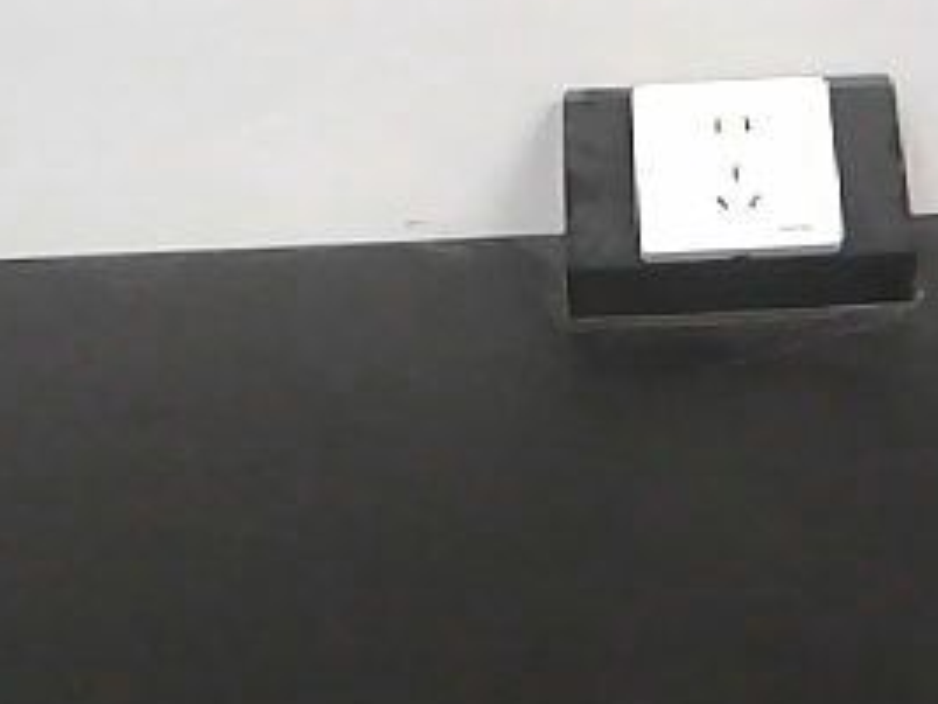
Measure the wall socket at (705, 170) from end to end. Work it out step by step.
Real size ≈ 8.6 cm
Endpoints: (634, 174), (833, 163)
Size in pixels = √((833 − 634)² + (174 − 163)²) = 199 px
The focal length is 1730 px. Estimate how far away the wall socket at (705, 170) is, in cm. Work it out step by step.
Distance from the camera = focal length × real size ÷ size in pixels = 1730 × 8.6 ÷ 199 = 74.8 cm
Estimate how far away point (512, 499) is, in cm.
62.7
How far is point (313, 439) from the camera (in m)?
0.668
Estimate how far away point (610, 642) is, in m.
0.556
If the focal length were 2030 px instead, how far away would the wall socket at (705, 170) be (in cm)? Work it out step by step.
Distance from the camera = focal length × real size ÷ size in pixels = 2030 × 8.6 ÷ 199 = 87.7 cm
